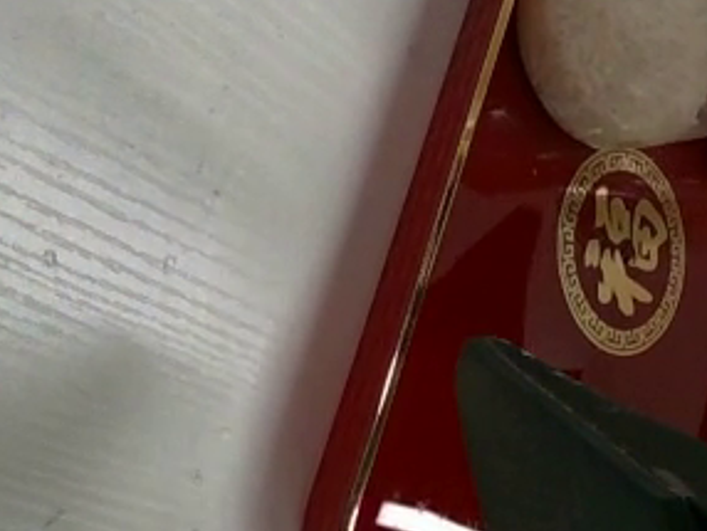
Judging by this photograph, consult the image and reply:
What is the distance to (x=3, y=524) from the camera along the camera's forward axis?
0.519 feet

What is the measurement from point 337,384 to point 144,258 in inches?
2.10

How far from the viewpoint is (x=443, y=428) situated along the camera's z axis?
0.225m

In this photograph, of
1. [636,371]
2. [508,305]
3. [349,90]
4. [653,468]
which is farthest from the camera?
[636,371]

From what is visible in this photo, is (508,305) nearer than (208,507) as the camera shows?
No

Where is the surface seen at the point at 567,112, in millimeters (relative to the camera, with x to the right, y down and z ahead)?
(51, -37, 242)

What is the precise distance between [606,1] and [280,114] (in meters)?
0.080

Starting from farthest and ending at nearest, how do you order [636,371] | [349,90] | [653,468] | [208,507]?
1. [636,371]
2. [349,90]
3. [208,507]
4. [653,468]

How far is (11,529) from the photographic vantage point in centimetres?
15.9

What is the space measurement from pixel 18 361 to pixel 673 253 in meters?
0.193

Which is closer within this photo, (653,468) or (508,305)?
(653,468)

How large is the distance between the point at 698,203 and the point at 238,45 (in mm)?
160

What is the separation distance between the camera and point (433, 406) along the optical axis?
0.732 ft

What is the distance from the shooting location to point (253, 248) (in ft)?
0.635

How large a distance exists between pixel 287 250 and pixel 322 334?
0.065 feet

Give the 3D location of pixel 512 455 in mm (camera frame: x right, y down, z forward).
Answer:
(20, 25, 130)

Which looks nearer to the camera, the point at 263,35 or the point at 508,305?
the point at 263,35

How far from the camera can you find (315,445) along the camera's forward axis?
20.3 centimetres

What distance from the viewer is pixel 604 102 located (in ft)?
0.774

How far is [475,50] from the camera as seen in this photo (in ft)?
0.707

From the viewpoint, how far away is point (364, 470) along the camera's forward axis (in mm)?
186

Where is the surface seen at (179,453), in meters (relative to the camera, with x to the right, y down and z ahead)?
(-0.033, 0.036, 0.181)

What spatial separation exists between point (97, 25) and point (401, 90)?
7.6cm
